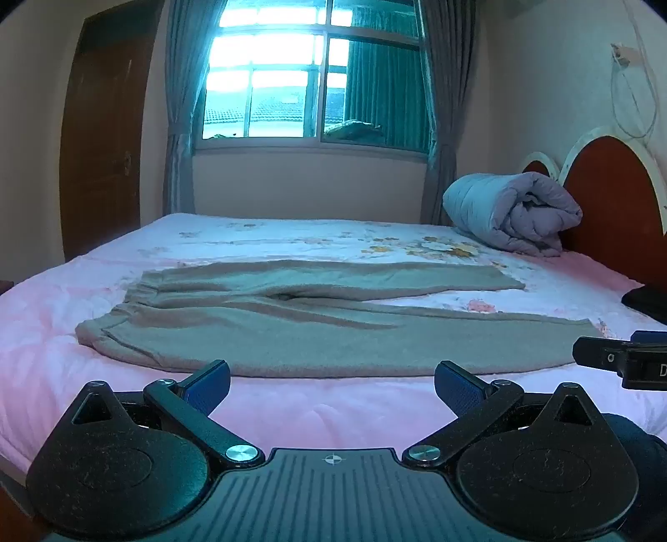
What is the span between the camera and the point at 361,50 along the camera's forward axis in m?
1.763

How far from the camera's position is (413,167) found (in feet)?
6.375

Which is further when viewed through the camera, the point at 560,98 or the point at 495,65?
the point at 495,65

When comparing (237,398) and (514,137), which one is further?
(514,137)

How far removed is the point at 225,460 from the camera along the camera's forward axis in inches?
2.34

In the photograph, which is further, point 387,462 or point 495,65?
point 495,65

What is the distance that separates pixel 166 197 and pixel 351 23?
69.17 inches

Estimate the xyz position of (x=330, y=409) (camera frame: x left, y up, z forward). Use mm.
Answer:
(4, -113, 281)

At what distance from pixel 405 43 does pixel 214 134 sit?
59.01 inches

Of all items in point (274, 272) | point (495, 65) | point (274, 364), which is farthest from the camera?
point (495, 65)

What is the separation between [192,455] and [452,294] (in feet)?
1.986

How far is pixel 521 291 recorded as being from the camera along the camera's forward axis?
66.1 centimetres

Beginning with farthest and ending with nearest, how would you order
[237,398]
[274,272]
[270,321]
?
[274,272], [270,321], [237,398]

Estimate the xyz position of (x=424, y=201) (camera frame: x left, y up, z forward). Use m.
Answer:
(-0.613, 0.596, 2.008)

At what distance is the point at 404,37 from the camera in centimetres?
164.2

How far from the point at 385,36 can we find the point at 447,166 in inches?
41.72

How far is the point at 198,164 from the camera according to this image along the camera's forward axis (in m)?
1.755

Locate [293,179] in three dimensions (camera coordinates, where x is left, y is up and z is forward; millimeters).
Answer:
(254, 686, 1854)

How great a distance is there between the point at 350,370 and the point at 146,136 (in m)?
2.117

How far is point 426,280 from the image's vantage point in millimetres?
666

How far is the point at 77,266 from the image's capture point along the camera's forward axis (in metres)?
0.616

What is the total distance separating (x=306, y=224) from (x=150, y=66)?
5.554 ft

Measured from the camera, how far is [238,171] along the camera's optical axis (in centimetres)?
179.8
